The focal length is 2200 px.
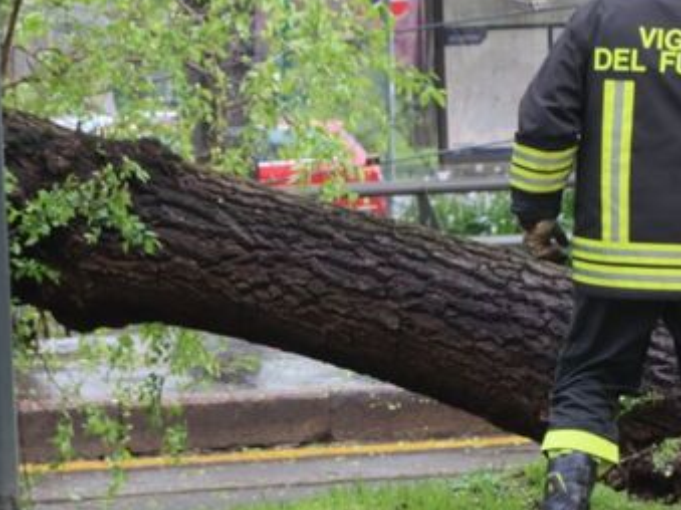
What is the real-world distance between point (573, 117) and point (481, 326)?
6.62 ft

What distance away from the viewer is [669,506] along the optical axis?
23.7 feet

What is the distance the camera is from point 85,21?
835 centimetres

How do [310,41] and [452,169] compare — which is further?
[452,169]

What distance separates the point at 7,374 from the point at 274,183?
8.62 ft

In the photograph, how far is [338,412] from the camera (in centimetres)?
1263

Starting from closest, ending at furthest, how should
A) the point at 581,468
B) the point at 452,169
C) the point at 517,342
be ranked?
1. the point at 581,468
2. the point at 517,342
3. the point at 452,169

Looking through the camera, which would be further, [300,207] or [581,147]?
[300,207]

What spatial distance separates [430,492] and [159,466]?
479 centimetres

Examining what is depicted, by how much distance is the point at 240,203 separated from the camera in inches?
319

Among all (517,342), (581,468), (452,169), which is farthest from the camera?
(452,169)

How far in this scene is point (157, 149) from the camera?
8.18 m

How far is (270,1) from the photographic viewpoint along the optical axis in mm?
8513

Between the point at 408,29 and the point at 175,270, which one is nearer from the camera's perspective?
the point at 175,270

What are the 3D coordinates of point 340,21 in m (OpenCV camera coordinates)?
(0.00, -0.91, 8.61)

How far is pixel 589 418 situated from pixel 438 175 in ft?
32.9

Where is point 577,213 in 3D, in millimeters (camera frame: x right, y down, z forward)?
(646, -113, 6049)

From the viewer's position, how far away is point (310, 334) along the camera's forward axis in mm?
8068

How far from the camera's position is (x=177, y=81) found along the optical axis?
844 cm

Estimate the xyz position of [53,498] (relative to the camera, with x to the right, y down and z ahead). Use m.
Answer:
(-1.41, 1.20, 10.78)

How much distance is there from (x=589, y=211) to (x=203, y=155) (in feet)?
10.7

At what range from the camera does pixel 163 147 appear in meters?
8.23

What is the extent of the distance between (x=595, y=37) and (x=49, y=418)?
6.29 meters
